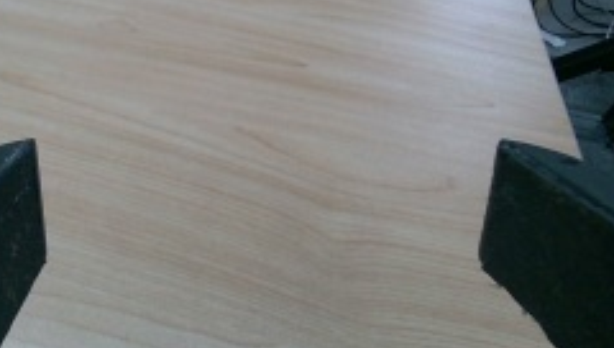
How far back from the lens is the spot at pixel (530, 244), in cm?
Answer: 9.3 cm
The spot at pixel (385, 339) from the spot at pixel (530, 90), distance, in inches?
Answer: 7.1 in
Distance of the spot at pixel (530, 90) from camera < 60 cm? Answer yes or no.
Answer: yes
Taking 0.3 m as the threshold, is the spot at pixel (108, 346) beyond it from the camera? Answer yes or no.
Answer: no
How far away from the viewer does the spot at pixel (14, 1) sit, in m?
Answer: 0.281 m
